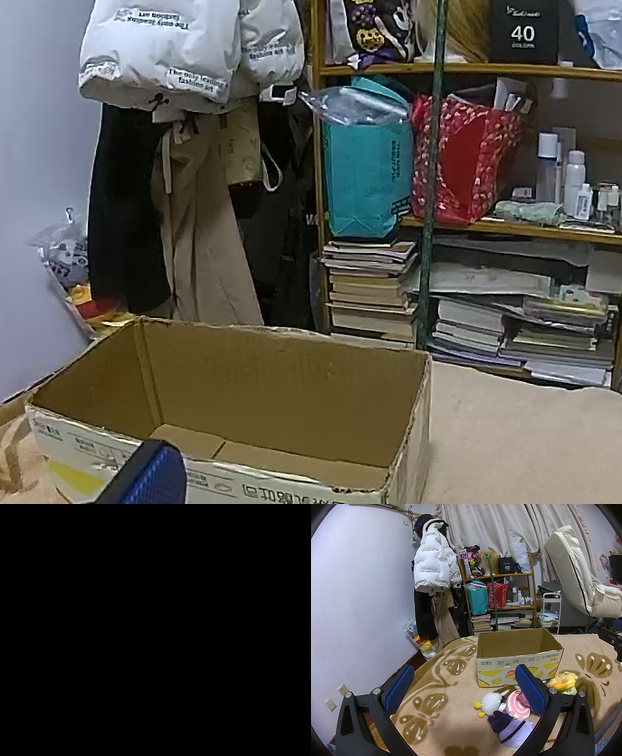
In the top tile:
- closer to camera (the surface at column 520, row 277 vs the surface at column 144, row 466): The surface at column 144, row 466.
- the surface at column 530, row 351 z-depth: 1.140 m.
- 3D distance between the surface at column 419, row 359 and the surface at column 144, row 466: 0.293 m.
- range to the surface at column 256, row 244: 1.328 m.
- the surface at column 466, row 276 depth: 1.163 m.
